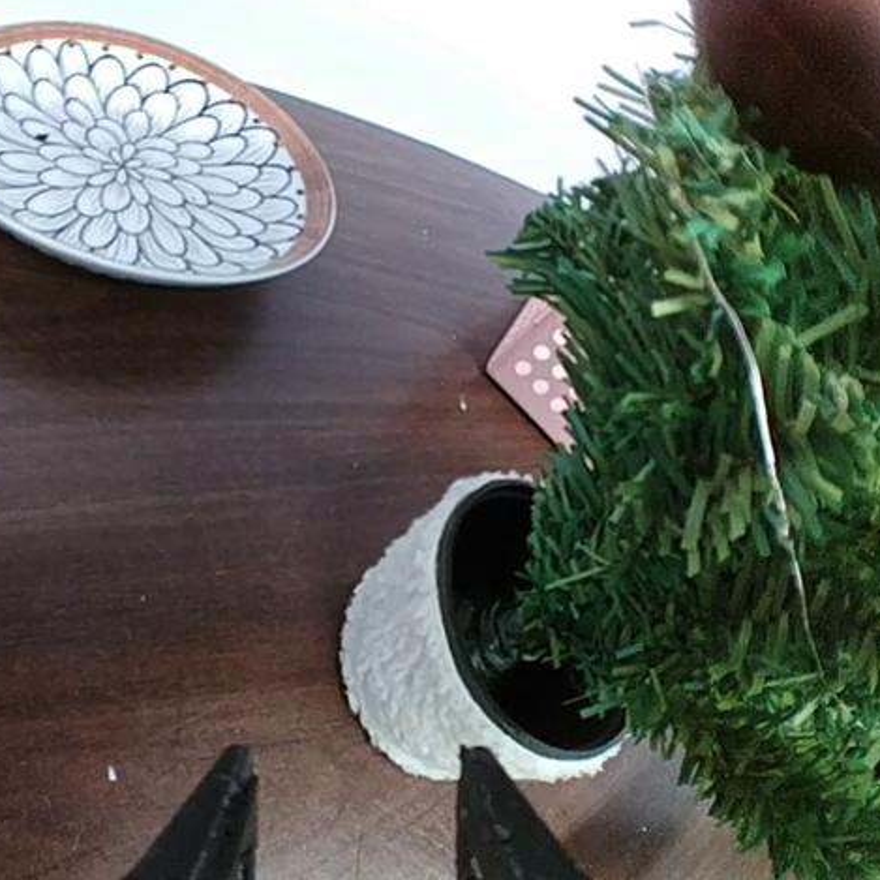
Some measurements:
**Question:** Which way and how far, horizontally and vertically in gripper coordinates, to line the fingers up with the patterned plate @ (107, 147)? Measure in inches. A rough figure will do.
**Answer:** left 5 in, up 4 in

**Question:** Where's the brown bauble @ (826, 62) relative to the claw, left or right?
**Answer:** right

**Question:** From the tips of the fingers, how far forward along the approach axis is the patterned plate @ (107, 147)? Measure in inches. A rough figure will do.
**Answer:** ~10 in

